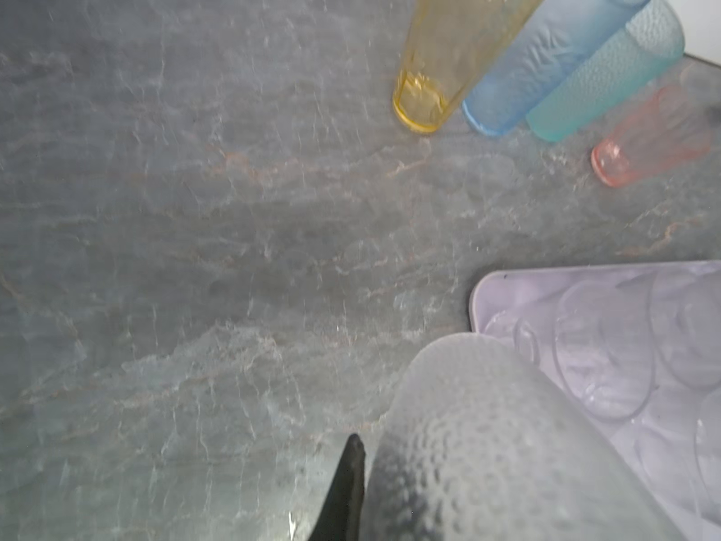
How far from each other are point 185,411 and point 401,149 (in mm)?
270

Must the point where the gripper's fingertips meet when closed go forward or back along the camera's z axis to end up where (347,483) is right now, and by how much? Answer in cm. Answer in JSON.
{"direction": "back", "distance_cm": 2.2}

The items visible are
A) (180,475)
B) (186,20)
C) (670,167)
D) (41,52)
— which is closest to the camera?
(180,475)

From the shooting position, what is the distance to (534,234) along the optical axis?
311mm

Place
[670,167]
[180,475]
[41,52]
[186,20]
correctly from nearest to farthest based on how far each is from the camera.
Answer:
[180,475]
[41,52]
[186,20]
[670,167]

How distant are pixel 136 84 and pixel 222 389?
23.6 centimetres

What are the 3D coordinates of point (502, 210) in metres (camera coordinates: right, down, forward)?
(0.148, -0.058, 0.309)

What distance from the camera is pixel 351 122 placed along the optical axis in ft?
0.961

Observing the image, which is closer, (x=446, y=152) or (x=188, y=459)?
(x=188, y=459)

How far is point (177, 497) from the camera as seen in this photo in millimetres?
199

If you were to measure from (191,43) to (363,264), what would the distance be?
23.5 cm

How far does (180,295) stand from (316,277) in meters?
0.098

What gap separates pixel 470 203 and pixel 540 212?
8.6 cm

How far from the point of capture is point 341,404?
23.2 centimetres

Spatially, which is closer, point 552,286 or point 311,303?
point 311,303

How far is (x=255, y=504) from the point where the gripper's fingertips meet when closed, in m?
0.165

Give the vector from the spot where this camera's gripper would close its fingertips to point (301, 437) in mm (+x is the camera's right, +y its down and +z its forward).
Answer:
(-46, 61, 128)

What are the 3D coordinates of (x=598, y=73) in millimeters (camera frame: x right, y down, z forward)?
(214, -165, 263)

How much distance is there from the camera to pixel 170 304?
224 millimetres

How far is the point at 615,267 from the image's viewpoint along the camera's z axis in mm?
317

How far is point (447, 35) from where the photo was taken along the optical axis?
21.7cm

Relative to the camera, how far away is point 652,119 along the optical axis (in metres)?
0.287

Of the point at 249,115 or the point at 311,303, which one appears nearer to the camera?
the point at 311,303

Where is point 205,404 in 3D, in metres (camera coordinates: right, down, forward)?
(-0.106, 0.086, 0.214)

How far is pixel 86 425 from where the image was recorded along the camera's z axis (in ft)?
0.651

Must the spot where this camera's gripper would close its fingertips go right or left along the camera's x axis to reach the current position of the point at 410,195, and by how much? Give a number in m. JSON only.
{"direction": "right", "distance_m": 0.044}

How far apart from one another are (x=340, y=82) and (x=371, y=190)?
10.9 centimetres
